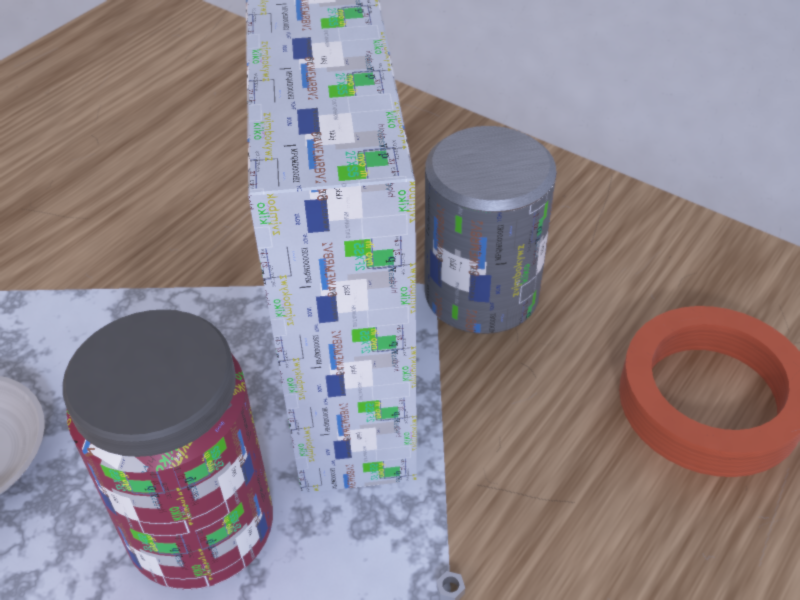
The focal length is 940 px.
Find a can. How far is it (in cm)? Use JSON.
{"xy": [486, 227], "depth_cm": 51.5}
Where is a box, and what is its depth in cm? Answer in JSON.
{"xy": [335, 236], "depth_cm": 37.4}
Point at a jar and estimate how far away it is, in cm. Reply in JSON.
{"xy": [171, 446], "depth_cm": 38.5}
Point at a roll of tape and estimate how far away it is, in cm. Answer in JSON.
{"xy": [693, 436], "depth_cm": 50.5}
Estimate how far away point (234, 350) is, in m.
0.58
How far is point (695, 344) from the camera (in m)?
0.57
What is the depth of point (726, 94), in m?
1.79
